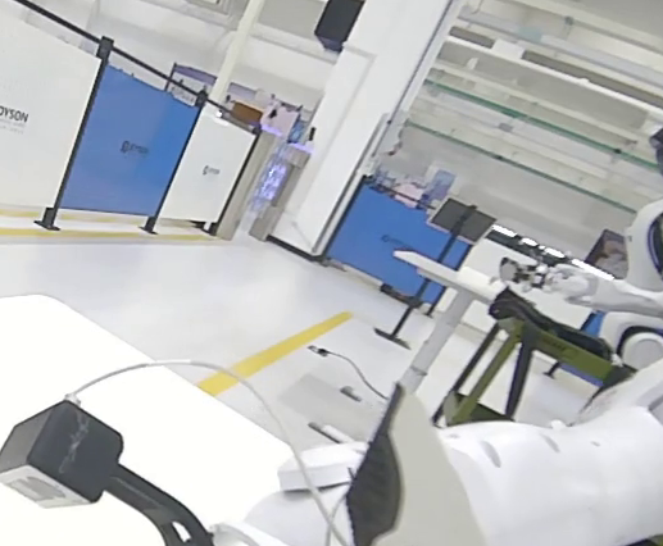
How much depth separates the surface at 276,542 from the surface at 122,303? No need to be exact.
Answer:
~9 feet
30 feet — is the surface at 66,167 closer than that to the camera? (Y/N)
Answer:
Y
How far away does the surface at 14,190 sit from the point where this was shot? No need to be exact.
Answer:
~11 feet
what is distance of the surface at 316,374 to the camera
No need to be exact.
Answer:
~11 feet
